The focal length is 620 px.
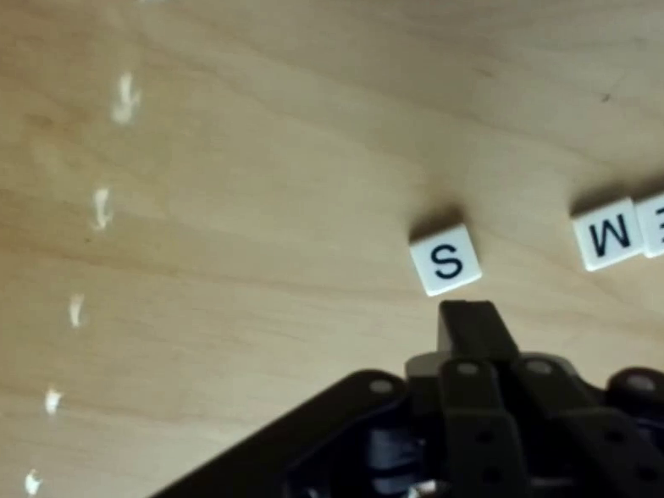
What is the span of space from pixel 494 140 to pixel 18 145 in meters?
0.141

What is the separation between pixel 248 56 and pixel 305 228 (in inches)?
2.09

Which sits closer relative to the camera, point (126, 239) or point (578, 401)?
point (578, 401)

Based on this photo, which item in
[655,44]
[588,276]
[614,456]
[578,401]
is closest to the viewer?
[614,456]

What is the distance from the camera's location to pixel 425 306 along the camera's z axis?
0.662 ft

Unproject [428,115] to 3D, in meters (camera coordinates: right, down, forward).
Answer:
(0.029, -0.040, 0.184)

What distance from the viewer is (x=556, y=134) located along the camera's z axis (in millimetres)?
185

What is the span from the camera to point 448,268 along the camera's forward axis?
0.194 metres

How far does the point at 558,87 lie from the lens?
0.593 ft

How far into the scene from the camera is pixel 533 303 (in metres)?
0.201

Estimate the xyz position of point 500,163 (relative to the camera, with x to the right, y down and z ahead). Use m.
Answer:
(0.051, -0.026, 0.188)

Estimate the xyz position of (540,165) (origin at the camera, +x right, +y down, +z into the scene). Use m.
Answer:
(0.064, -0.025, 0.188)

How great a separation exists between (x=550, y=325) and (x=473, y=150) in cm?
6.5

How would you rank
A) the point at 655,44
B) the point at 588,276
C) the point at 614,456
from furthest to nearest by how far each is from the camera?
1. the point at 588,276
2. the point at 655,44
3. the point at 614,456

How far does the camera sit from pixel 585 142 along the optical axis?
185mm

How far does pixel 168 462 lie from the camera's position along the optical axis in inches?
8.71

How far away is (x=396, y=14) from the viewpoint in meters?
0.176

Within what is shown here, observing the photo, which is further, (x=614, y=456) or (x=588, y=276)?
(x=588, y=276)

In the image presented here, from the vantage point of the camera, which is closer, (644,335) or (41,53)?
(41,53)

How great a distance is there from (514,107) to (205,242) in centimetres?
10.3

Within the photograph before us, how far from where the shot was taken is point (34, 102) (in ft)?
0.609

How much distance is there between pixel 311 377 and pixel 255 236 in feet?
0.172

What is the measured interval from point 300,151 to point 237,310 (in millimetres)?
56
